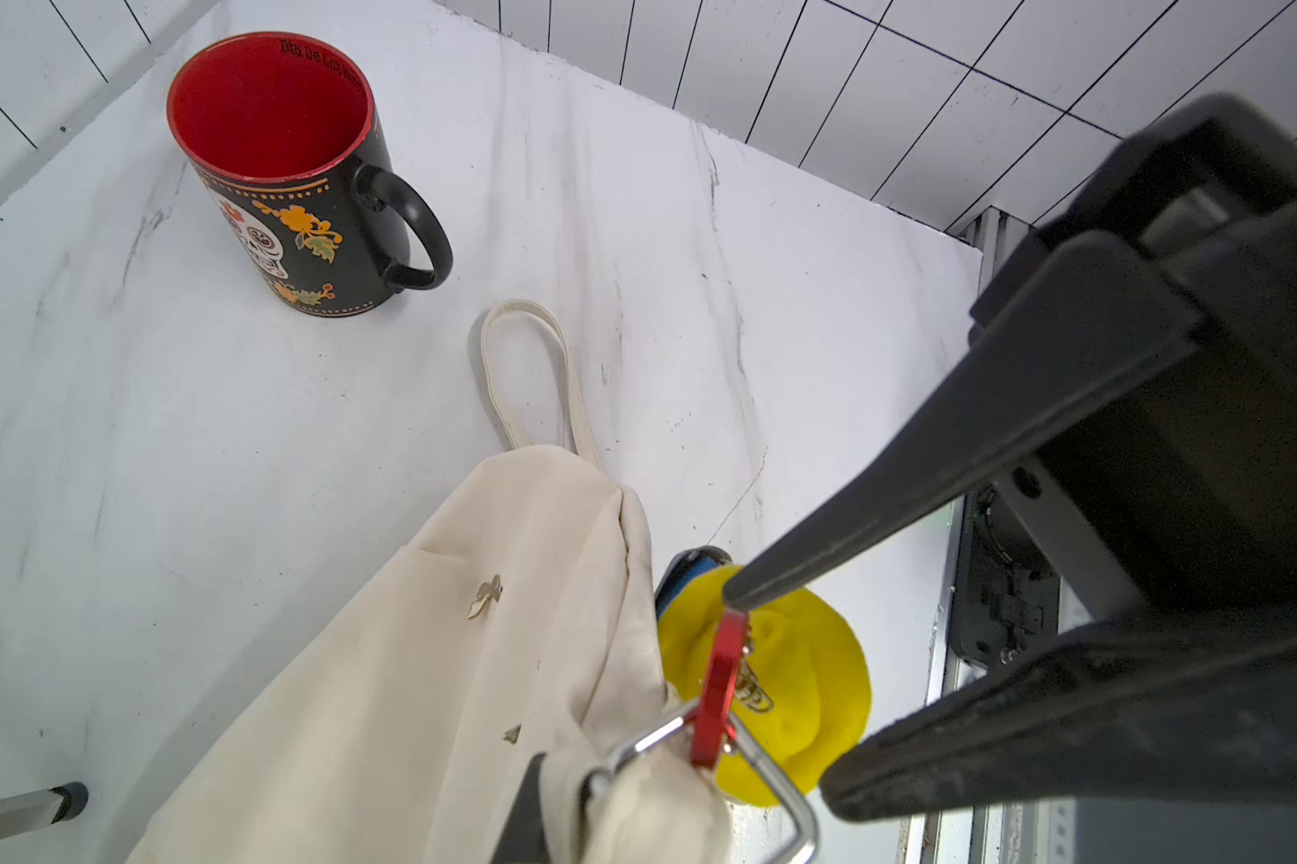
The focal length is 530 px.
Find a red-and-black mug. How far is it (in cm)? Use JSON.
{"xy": [272, 115], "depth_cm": 31.3}
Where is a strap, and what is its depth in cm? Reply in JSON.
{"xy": [534, 308], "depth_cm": 38.1}
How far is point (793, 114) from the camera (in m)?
0.480
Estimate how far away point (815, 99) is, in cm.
46.4
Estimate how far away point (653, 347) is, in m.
0.389
